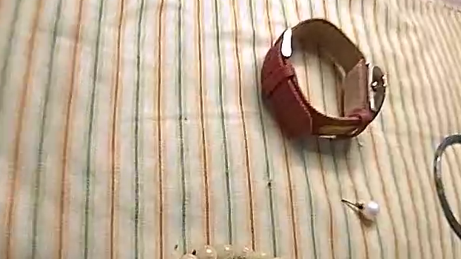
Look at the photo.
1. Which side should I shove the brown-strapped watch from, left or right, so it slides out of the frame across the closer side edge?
left
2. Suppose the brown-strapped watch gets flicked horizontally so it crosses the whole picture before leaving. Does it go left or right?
left
